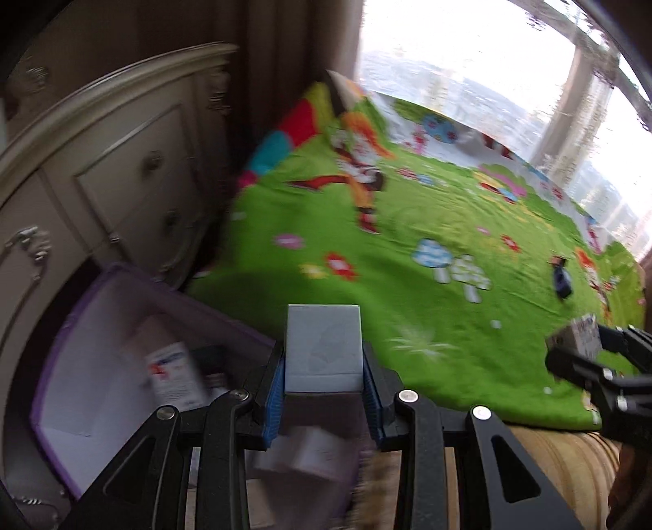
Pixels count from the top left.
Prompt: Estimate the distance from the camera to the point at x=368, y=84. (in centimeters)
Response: The photo places the point at x=368, y=84 at a depth of 48.5cm.

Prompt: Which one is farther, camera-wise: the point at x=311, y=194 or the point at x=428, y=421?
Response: When the point at x=311, y=194 and the point at x=428, y=421 are compared by camera distance, the farther is the point at x=311, y=194.

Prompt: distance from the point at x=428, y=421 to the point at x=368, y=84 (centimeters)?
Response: The direct distance between the point at x=428, y=421 and the point at x=368, y=84 works out to 69.4cm.

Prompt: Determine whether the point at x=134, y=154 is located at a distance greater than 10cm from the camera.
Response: Yes

